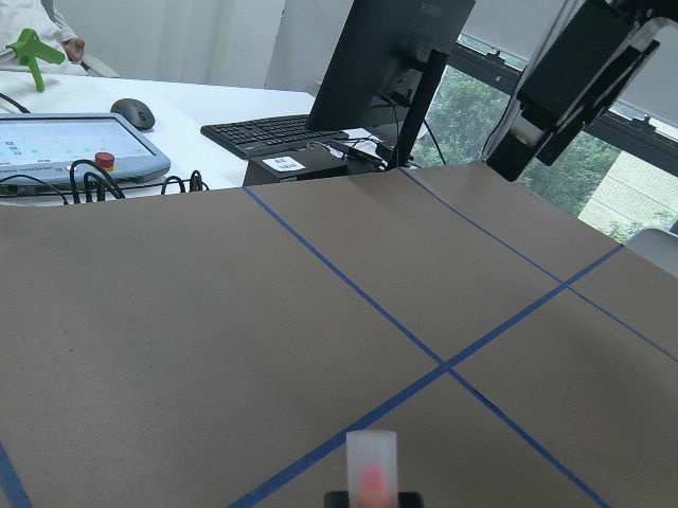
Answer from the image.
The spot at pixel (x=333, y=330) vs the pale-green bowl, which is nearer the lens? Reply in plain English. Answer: The camera can't see the pale-green bowl from here.
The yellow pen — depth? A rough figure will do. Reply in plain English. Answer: The camera can't see the yellow pen from here.
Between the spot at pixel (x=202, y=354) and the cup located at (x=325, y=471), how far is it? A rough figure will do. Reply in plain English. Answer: I can't spot any cup.
Distance, the keyboard located at (x=277, y=132) to the spot at pixel (x=264, y=206)? A rough figure will do. Reply in plain English. Answer: It's about 56 centimetres.
Range to the spot at pixel (x=88, y=314)? A rough figure will do. Reply in plain English. Answer: Roughly 44 centimetres.
